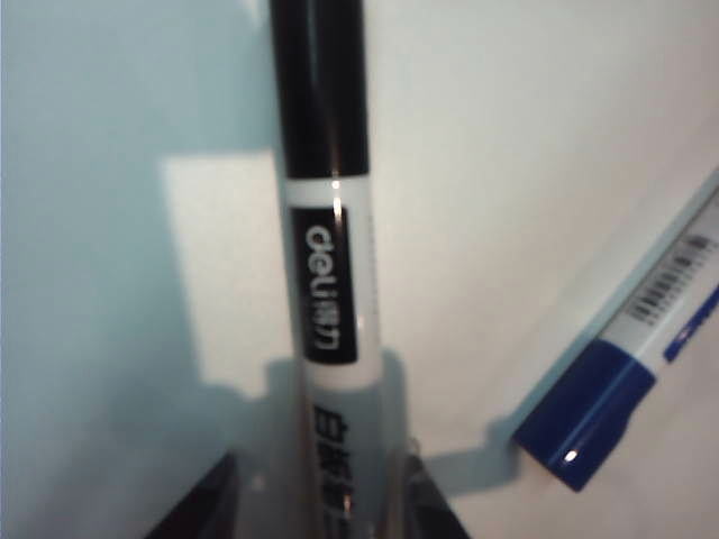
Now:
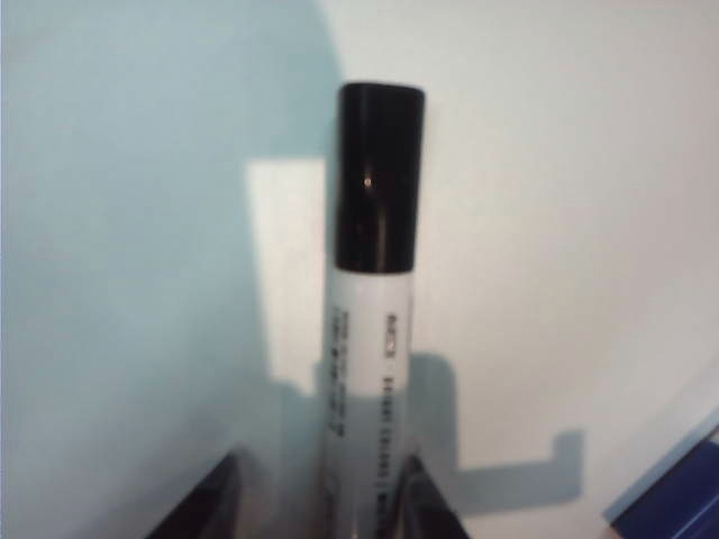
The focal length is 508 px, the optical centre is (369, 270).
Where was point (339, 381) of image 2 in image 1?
moved
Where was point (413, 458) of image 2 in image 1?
on the gripper
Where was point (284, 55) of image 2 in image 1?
out of view
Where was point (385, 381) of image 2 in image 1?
moved
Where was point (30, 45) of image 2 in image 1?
out of view
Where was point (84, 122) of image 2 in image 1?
out of view
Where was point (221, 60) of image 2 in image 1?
out of view
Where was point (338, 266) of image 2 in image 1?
moved
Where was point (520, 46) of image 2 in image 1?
out of view
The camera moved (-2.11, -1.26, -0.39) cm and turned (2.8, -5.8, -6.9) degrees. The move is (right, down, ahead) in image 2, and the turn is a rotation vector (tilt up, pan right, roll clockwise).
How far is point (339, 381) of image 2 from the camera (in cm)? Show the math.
Same point in image 1: it moved, so can't triangulate
Depth ≈ 8.6 cm
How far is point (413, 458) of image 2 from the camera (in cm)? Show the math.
Same point in image 1: it moves with the camera, so can't triangulate
Depth ≈ 9.7 cm
